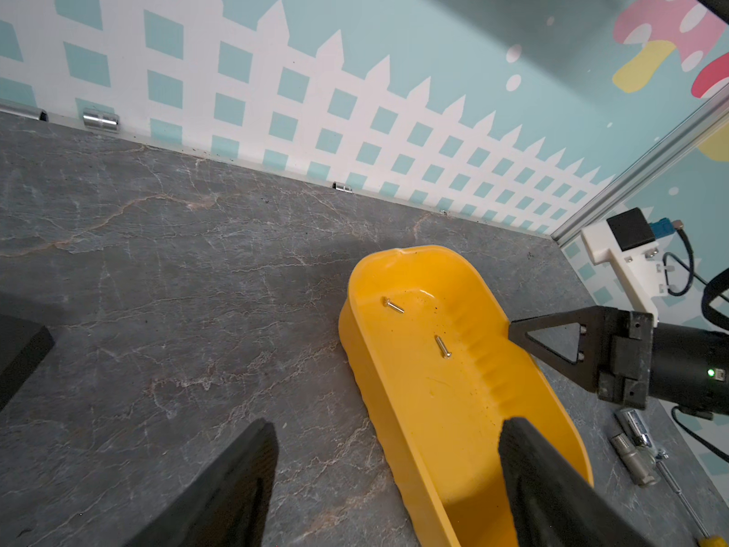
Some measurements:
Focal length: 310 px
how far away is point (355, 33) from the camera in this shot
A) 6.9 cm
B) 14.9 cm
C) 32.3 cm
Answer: C
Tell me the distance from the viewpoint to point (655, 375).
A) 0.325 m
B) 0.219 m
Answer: B
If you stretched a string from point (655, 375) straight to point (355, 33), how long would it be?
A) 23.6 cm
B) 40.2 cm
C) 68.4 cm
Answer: B
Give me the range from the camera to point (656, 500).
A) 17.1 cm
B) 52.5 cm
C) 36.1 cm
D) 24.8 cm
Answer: C
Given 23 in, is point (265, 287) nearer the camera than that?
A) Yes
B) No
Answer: A
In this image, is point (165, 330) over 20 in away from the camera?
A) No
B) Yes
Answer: A
